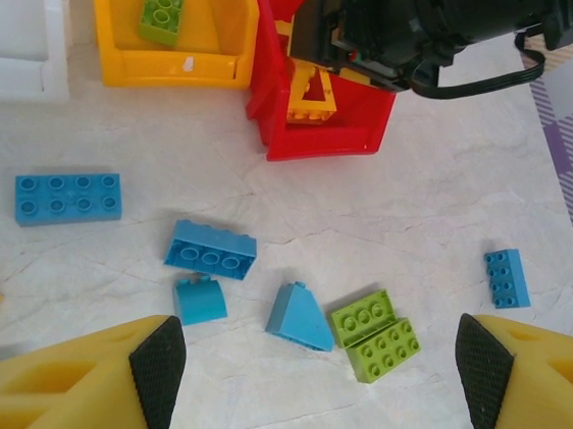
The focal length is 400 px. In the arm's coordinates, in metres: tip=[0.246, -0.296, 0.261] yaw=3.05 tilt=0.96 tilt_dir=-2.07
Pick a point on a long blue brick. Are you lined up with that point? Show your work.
Long blue brick: pixel (68, 198)
Spot straight below the gripper: (157, 348)
Offset right in the image ~ -0.075 m
Offset up in the image ~ 0.096 m
Image right, in the arm's axes = (cos(yaw), sin(yaw)) = (cos(3.05), sin(3.05)) = (-0.996, 0.091)
Image up, in the arm's axes = (-sin(yaw), cos(yaw)) = (-0.091, -0.996)
Move = offset right * image right + offset up * image up = -0.075 * (-0.996, 0.091) + 0.096 * (-0.091, -0.996) = (0.066, -0.102) m
Target = tip + move = (0.246, -0.296) + (0.066, -0.102) = (0.312, -0.398) m
Length of the move = sqrt(0.066**2 + (-0.102)**2) = 0.121 m
Lined up (within 0.02 m)? 0.121 >= 0.02, so no
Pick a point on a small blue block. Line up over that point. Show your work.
Small blue block: pixel (507, 279)
Spot straight below the gripper: (157, 348)
Offset right in the image ~ 0.353 m
Offset up in the image ~ 0.069 m
Image right, in the arm's axes = (cos(yaw), sin(yaw)) = (cos(3.05), sin(3.05)) = (-0.996, 0.091)
Image up, in the arm's axes = (-sin(yaw), cos(yaw)) = (-0.091, -0.996)
Move = offset right * image right + offset up * image up = 0.353 * (-0.996, 0.091) + 0.069 * (-0.091, -0.996) = (-0.358, -0.037) m
Target = tip + move = (0.246, -0.296) + (-0.358, -0.037) = (-0.112, -0.333) m
Length of the move = sqrt((-0.358)**2 + (-0.037)**2) = 0.360 m
Lined up to begin with (within 0.02 m)? 0.360 >= 0.02, so no
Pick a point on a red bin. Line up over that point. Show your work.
Red bin: pixel (314, 135)
Spot straight below the gripper: (157, 348)
Offset right in the image ~ 0.100 m
Offset up in the image ~ 0.175 m
Image right, in the arm's axes = (cos(yaw), sin(yaw)) = (cos(3.05), sin(3.05)) = (-0.996, 0.091)
Image up, in the arm's axes = (-sin(yaw), cos(yaw)) = (-0.091, -0.996)
Move = offset right * image right + offset up * image up = 0.100 * (-0.996, 0.091) + 0.175 * (-0.091, -0.996) = (-0.116, -0.165) m
Target = tip + move = (0.246, -0.296) + (-0.116, -0.165) = (0.130, -0.461) m
Length of the move = sqrt((-0.116)**2 + (-0.165)**2) = 0.202 m
Lined up to begin with (within 0.02 m)? 0.202 >= 0.02, so no
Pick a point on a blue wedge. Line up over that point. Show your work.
Blue wedge: pixel (300, 318)
Spot straight below the gripper: (157, 348)
Offset right in the image ~ 0.098 m
Offset up in the image ~ 0.021 m
Image right, in the arm's axes = (cos(yaw), sin(yaw)) = (cos(3.05), sin(3.05)) = (-0.996, 0.091)
Image up, in the arm's axes = (-sin(yaw), cos(yaw)) = (-0.091, -0.996)
Move = offset right * image right + offset up * image up = 0.098 * (-0.996, 0.091) + 0.021 * (-0.091, -0.996) = (-0.100, -0.012) m
Target = tip + move = (0.246, -0.296) + (-0.100, -0.012) = (0.146, -0.308) m
Length of the move = sqrt((-0.100)**2 + (-0.012)**2) = 0.101 m
Lined up to begin with (within 0.02 m)? 0.101 >= 0.02, so no
